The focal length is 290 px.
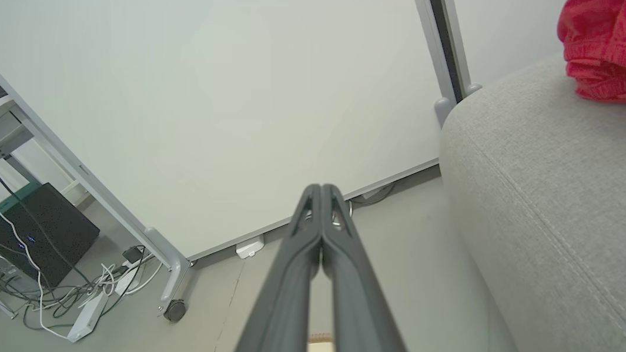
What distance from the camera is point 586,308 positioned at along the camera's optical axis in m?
0.179

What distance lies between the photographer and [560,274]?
203mm

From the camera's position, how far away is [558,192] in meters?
0.230

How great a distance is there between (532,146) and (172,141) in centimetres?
78.4

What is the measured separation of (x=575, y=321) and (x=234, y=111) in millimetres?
720

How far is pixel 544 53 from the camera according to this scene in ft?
2.098

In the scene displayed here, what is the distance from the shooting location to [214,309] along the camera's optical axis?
85.0cm

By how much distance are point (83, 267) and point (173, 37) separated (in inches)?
68.69

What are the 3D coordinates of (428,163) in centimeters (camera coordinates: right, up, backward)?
(32.5, 3.4, -80.1)

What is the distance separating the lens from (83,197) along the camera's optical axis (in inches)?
106.37

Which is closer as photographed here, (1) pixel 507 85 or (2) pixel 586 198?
(2) pixel 586 198

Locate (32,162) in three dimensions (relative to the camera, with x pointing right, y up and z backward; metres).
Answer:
(-2.126, 0.103, -2.165)

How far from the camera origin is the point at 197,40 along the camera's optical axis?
65.1 centimetres

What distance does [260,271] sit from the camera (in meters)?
0.894

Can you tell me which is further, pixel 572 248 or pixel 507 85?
pixel 507 85

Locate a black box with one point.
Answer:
(52,231)

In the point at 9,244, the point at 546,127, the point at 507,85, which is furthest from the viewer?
the point at 9,244

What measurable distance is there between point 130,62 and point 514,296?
839 millimetres
